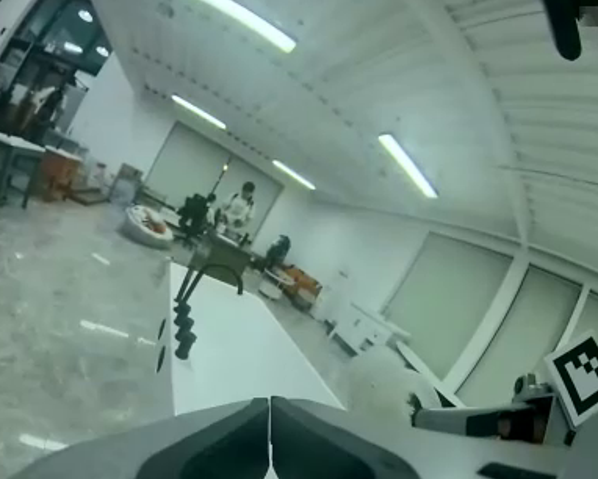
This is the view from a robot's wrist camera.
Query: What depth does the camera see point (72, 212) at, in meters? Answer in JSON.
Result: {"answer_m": 2.62}
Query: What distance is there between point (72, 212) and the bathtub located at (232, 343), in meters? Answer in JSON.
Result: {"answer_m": 3.60}
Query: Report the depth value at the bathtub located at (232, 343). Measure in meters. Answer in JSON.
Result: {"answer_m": 0.90}
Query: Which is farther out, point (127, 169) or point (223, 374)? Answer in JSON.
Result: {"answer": "point (127, 169)"}
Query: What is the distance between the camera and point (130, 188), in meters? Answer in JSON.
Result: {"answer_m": 4.64}
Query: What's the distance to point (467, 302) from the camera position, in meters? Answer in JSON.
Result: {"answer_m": 3.16}
